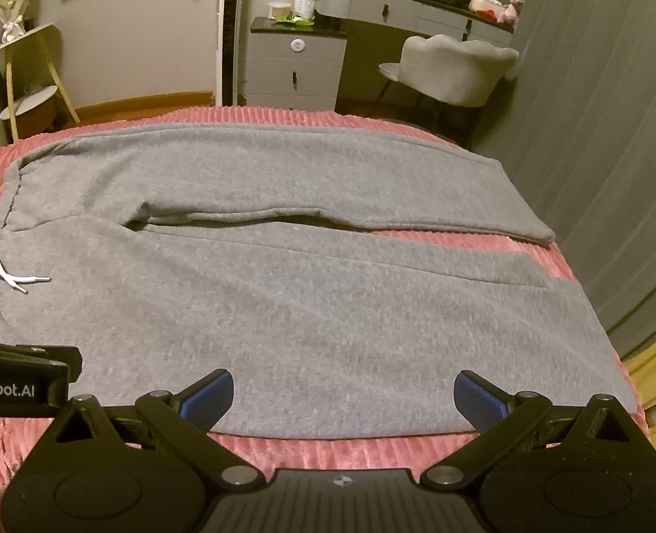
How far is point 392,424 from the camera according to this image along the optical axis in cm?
26.6

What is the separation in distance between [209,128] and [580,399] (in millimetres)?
661

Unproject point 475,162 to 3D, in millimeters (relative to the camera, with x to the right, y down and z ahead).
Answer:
(283, -208, 617)

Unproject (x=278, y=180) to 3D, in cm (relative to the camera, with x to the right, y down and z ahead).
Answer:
(-6.9, -12.1, 47.6)

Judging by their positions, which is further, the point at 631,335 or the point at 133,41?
the point at 133,41

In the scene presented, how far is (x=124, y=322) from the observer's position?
296 mm

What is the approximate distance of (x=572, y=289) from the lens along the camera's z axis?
43.8 cm

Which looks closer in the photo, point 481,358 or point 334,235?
point 481,358

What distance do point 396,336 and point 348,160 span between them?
0.998ft

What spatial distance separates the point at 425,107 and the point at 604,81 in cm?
97.5

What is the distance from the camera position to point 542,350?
34.4cm

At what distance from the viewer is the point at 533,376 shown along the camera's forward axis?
32.5cm

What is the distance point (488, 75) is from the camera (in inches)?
44.66

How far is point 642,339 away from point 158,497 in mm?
1190

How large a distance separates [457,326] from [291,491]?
1.100 ft

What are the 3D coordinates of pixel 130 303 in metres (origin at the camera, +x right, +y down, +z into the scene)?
(-0.197, 0.033, 0.307)

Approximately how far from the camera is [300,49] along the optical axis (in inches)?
47.85

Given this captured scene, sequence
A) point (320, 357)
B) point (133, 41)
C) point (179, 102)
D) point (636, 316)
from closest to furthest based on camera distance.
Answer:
point (320, 357)
point (636, 316)
point (133, 41)
point (179, 102)

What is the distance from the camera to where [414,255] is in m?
0.409

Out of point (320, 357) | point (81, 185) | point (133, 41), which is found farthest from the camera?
point (133, 41)

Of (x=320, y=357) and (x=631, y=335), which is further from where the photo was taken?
(x=631, y=335)

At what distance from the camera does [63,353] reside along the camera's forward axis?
0.128 metres

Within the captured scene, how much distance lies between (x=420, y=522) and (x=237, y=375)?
10.20 inches
